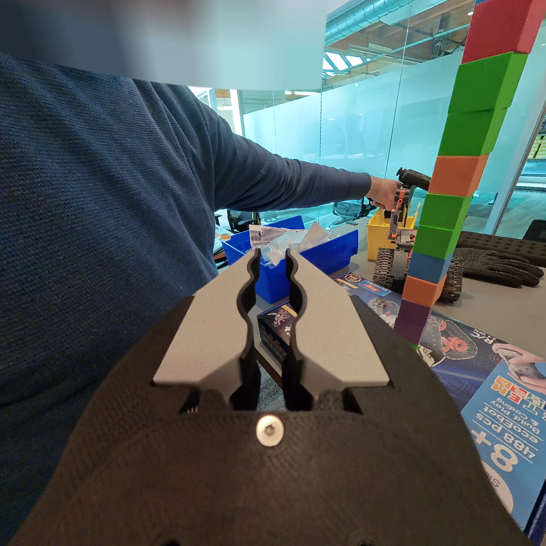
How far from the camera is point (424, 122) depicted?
1.943m

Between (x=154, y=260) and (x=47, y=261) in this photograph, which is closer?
(x=47, y=261)

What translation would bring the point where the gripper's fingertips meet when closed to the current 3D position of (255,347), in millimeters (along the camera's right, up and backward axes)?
(-31, -143, -242)

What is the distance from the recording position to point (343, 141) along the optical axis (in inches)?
103.03

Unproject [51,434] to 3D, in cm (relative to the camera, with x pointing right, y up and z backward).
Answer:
(-14.6, -10.6, -15.1)

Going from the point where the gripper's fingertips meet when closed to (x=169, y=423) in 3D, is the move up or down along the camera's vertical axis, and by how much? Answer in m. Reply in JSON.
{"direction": "down", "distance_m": 0.048}

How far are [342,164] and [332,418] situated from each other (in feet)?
10.124

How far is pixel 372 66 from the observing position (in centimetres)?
257.0

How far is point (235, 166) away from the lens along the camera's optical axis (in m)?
0.392

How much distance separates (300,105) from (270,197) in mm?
3132

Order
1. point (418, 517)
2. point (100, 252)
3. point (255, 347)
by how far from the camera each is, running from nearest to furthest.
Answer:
point (418, 517) → point (100, 252) → point (255, 347)

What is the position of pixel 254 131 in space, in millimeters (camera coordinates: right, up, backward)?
(-308, 2380, -3845)

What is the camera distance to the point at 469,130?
5.80 inches

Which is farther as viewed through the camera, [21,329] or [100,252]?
[100,252]

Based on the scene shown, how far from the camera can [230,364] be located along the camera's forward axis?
6.7 cm

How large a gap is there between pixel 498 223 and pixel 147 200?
2422 mm

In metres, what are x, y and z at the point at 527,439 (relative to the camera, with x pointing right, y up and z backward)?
(0.223, -0.145, -0.200)

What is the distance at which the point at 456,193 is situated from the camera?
0.538ft

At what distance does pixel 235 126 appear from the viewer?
165.17 inches

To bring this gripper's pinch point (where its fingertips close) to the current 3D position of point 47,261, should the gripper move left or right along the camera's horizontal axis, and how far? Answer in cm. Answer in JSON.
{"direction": "left", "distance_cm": 13.8}

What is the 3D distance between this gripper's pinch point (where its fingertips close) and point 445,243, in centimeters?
13.9

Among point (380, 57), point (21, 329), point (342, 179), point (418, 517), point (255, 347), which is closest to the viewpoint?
point (418, 517)

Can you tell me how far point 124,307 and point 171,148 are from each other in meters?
0.172

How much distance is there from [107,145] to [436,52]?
12.872 ft

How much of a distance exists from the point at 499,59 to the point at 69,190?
0.269 m

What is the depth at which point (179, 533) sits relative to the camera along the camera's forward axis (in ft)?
0.122
